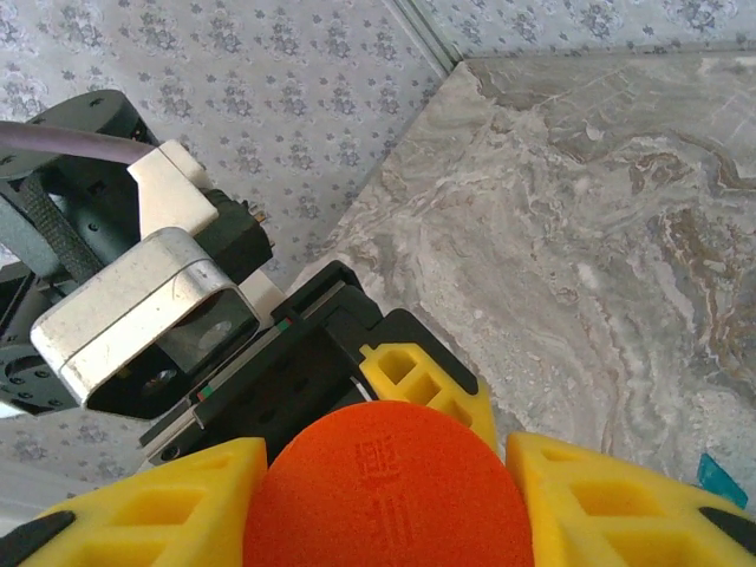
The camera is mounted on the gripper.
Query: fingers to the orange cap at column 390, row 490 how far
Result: 1.8 cm
